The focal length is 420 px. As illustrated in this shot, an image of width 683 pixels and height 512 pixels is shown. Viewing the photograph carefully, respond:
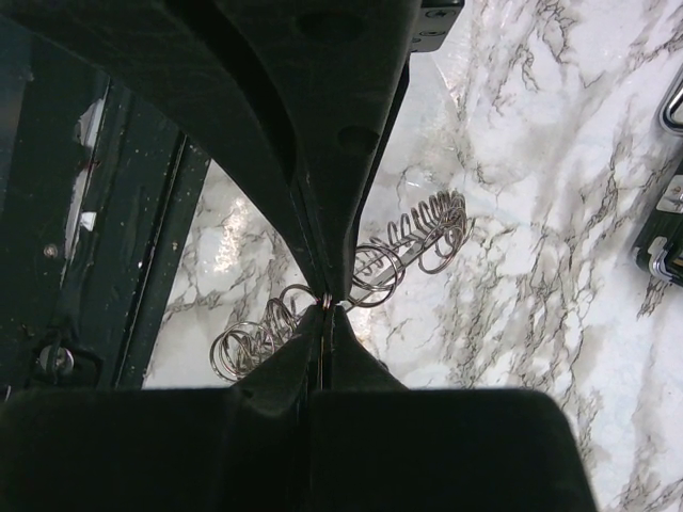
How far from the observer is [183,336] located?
36.6 cm

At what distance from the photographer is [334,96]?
65 mm

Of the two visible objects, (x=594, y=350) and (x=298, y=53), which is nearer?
(x=298, y=53)

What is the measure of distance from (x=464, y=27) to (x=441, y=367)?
0.27m

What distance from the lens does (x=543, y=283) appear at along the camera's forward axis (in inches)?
13.56

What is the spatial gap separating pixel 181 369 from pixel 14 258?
6.68 inches

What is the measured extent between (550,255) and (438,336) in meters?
0.11

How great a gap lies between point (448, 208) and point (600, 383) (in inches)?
8.10

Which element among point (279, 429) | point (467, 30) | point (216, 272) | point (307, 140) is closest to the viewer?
point (279, 429)

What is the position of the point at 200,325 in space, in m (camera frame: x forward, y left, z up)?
(0.363, 0.125, -0.059)

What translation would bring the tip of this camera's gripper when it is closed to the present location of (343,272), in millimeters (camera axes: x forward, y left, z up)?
(-20, -6, 15)

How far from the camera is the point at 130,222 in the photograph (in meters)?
0.35

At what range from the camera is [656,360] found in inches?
13.97

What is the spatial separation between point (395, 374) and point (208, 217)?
0.681ft

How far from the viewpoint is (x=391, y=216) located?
338 millimetres

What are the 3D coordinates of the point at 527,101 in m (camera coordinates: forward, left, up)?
(0.316, -0.139, 0.119)

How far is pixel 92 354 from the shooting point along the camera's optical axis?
1.224 feet

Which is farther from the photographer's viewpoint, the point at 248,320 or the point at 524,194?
the point at 248,320

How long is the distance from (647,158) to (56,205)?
1.557ft

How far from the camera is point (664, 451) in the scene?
0.37m

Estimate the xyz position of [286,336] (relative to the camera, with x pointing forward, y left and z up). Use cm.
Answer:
(36.4, 5.0, -6.8)

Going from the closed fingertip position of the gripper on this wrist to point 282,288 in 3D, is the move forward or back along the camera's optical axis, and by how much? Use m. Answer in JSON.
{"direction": "forward", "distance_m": 0.204}

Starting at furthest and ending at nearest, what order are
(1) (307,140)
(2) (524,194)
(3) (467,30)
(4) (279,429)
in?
(2) (524,194), (3) (467,30), (1) (307,140), (4) (279,429)

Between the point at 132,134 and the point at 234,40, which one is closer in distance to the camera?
the point at 234,40

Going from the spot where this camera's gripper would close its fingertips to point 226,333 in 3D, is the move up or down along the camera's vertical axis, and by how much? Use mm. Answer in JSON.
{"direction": "down", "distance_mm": 45}

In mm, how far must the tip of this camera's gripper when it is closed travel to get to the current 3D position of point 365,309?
208

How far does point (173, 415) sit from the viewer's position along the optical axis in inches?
1.29
